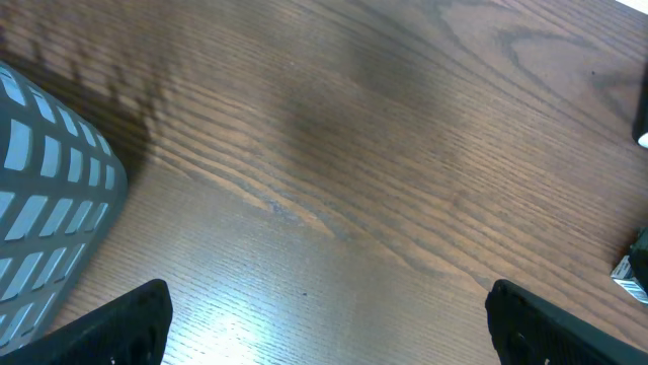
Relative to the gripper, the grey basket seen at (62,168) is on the left.
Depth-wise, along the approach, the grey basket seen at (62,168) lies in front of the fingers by 9.3 centimetres.
